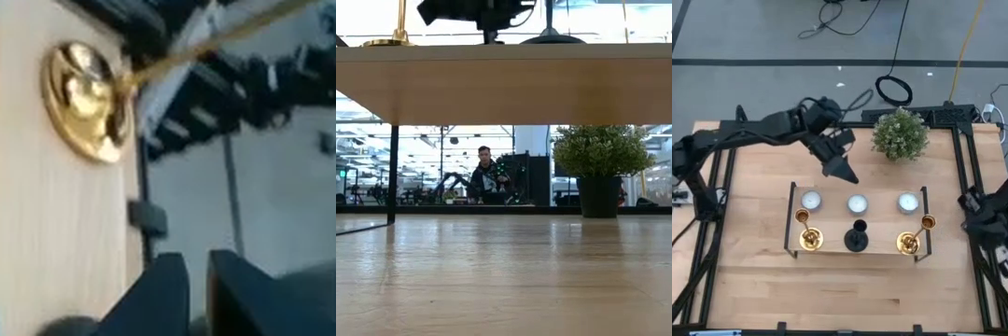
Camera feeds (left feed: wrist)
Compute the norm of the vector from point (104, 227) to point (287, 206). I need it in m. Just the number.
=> 2.829
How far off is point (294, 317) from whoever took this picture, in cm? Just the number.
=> 8.0
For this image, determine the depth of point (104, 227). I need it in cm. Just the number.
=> 32.4
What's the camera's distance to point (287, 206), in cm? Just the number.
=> 308.7
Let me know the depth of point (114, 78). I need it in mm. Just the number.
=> 328
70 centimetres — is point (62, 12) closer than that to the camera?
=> Yep
